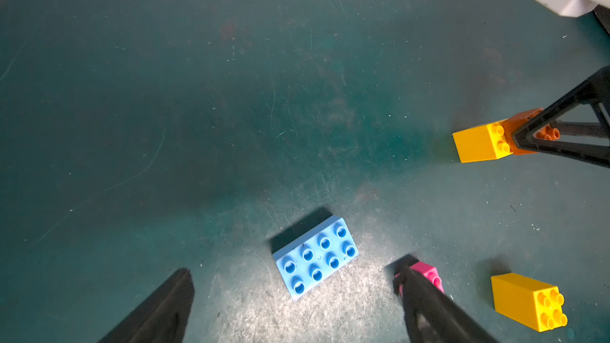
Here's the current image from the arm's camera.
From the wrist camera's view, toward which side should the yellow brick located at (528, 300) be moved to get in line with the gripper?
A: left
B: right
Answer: A
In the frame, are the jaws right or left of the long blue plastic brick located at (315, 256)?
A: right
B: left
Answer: B
